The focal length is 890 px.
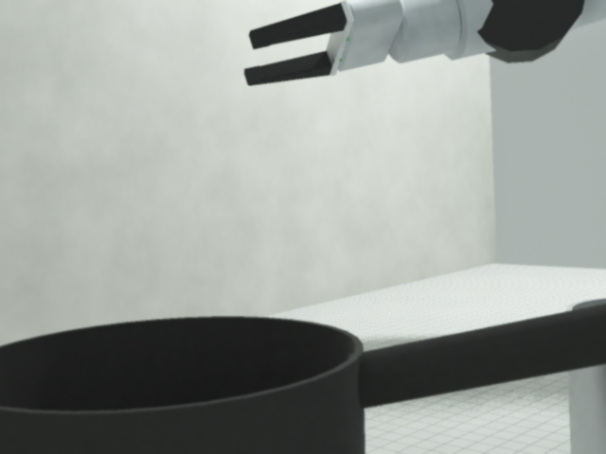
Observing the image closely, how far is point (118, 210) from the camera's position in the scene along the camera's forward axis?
32.97 inches

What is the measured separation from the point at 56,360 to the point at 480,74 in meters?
0.982

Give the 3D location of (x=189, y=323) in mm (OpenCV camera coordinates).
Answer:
(-57, 49, 450)

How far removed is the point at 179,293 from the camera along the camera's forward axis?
2.928 feet

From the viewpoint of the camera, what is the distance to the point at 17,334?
2.503ft

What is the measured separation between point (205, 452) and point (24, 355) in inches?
6.17

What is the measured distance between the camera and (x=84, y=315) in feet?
2.664

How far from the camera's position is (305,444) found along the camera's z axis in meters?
0.311

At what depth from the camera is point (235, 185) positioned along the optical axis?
3.102 ft

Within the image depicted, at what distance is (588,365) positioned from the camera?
33.3cm

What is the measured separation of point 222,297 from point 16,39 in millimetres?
334

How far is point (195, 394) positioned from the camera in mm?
451

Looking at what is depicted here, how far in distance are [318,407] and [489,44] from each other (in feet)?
1.689

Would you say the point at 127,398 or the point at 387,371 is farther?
the point at 127,398

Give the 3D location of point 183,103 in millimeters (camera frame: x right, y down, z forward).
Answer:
(-120, -124, 892)

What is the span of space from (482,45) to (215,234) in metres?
0.335

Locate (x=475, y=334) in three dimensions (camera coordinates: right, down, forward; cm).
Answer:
(6.5, 4.1, 34.1)

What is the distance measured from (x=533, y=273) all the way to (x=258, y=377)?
2.699 ft

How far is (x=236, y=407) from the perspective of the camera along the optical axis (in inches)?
11.52
